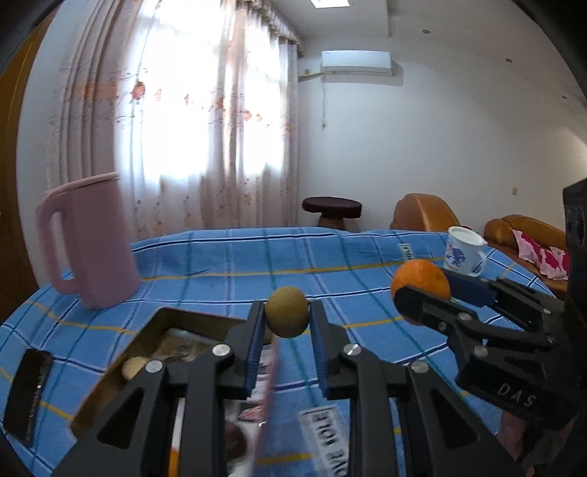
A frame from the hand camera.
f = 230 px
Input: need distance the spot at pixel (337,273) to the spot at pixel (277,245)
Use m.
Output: The distance is about 0.130 meters.
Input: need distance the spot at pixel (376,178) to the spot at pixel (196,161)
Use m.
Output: The distance is about 1.926 meters.
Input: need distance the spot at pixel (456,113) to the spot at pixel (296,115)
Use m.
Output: The distance is about 1.934 meters.
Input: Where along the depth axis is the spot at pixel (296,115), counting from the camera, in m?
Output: Maybe 2.174 meters.
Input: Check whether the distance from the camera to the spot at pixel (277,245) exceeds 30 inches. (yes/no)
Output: no
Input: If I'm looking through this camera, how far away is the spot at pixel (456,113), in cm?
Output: Around 165.5 centimeters.
